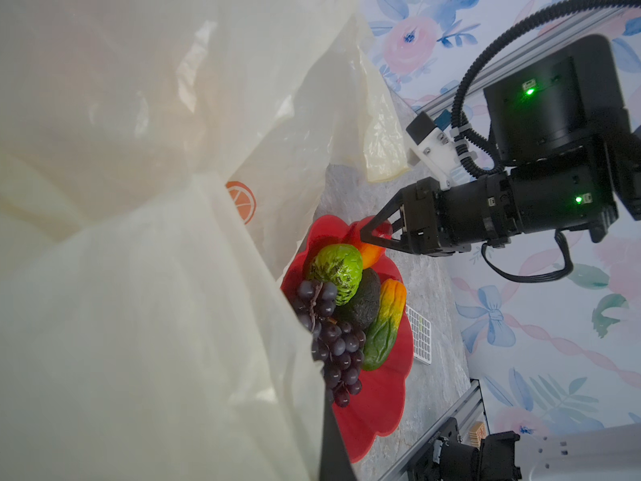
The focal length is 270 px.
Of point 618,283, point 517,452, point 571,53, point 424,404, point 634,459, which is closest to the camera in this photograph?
point 571,53

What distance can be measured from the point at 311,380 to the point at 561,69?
0.245 m

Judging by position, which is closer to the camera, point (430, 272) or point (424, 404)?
point (424, 404)

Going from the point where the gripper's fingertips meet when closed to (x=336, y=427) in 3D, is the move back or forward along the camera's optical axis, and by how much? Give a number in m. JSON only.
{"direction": "back", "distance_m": 0.021}

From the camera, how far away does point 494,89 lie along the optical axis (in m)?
0.207

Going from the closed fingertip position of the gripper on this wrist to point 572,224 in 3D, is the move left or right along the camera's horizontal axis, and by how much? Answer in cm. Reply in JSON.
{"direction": "right", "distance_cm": 20.1}

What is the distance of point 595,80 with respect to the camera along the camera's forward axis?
0.596ft

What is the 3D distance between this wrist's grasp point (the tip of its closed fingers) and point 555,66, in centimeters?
24.5

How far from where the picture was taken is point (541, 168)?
8.58 inches

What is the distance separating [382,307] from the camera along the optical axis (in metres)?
0.366

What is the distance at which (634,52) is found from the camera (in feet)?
1.896

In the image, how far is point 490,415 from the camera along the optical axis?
0.687 metres

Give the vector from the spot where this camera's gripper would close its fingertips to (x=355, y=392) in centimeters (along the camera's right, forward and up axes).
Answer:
(4.3, 22.5, -11.6)

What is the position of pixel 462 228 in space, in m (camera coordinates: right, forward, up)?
(0.136, 0.261, 0.010)

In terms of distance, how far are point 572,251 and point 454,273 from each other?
0.252 m

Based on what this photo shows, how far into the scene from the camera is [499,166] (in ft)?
0.770

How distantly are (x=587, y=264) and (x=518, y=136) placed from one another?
1.919 ft

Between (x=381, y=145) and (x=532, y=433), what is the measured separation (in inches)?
30.59

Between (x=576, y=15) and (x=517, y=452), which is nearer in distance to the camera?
(x=517, y=452)

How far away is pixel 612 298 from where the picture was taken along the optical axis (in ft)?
1.833

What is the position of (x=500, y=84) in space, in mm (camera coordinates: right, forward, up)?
(132, 203, 107)

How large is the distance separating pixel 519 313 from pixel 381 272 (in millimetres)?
486

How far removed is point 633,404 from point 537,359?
151mm

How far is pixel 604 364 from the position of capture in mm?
556

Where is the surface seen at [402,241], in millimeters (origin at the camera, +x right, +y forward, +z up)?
(86, 287, -2)

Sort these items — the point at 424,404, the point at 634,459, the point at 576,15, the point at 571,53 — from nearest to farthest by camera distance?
the point at 571,53 < the point at 634,459 < the point at 424,404 < the point at 576,15

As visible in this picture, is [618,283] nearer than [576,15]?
Yes
